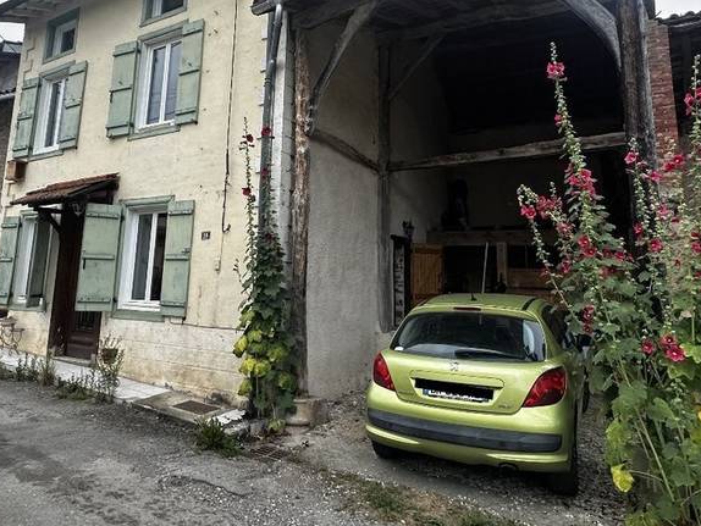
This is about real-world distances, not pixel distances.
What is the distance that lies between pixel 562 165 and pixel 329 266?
24.5ft

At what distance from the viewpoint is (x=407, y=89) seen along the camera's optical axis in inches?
382

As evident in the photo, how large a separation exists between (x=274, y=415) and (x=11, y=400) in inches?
141

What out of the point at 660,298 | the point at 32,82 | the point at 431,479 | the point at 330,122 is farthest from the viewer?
the point at 32,82

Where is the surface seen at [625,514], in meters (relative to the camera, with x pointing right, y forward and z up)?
(1.83, 3.83, -1.64)

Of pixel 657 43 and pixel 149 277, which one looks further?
pixel 149 277

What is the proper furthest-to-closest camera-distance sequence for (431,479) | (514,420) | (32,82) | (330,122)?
(32,82) > (330,122) > (431,479) > (514,420)

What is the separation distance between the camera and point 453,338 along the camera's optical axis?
185 inches

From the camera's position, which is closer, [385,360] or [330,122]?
[385,360]

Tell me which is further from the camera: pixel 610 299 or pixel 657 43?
pixel 657 43

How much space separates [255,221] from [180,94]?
261 centimetres

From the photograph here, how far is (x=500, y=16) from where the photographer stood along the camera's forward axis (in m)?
6.79

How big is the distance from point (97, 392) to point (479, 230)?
760 cm

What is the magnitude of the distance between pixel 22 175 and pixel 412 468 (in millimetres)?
9165

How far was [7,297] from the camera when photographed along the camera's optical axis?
9421 millimetres

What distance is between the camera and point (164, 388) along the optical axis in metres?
7.30

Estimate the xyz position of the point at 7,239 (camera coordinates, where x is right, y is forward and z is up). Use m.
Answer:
(-6.62, 9.61, 0.51)

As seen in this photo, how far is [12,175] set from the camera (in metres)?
9.67

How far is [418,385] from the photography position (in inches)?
178

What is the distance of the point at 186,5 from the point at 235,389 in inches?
231

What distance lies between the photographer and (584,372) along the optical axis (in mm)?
4051

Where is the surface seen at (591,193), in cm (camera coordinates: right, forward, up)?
(158, 345, 49)

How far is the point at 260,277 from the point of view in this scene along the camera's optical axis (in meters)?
5.91
